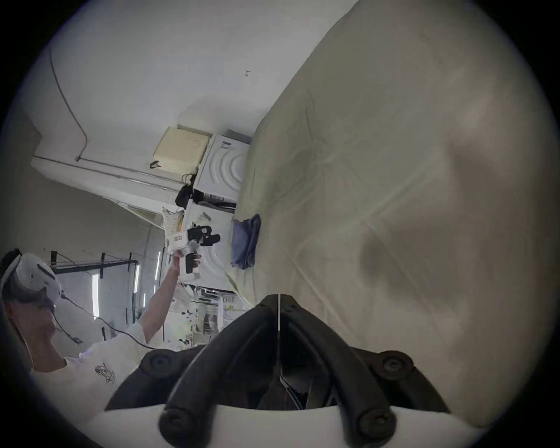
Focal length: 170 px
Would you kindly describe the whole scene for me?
A wide, tilted view shows a large beige fabric-covered surface with a folded dark blue cloth near its edge. On the left, a person wearing a white headset and a white top holds up a device, with white front-loading machines behind. Black gripper fingers are visible at the bottom of the view.

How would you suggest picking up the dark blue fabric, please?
Pinch a folded edge and lift gently

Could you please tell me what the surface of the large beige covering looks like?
Plain, with creases and wrinkles

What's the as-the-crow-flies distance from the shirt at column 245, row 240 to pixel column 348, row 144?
39.0 cm

